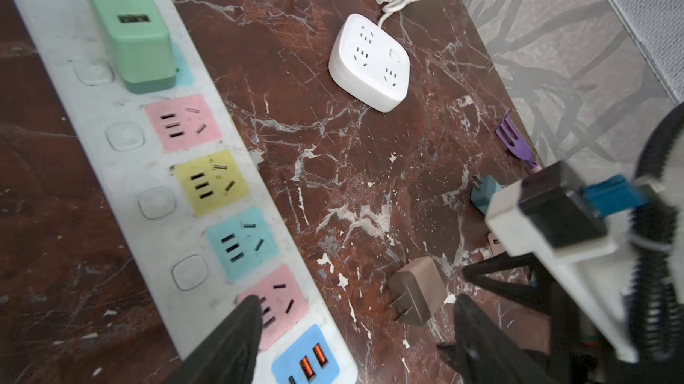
If a rail moved the gripper sideways until it reached the green adapter, would it carry the gripper right or left in the camera image? Return JSON. Answer: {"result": "left"}
Which is nearer to bumping into the top border of the picture: the green adapter or the strip? Return JSON. Answer: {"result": "the green adapter"}
After a left-right mirror of this image, would the green adapter sit in the left or right half? Return JSON. Answer: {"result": "right"}
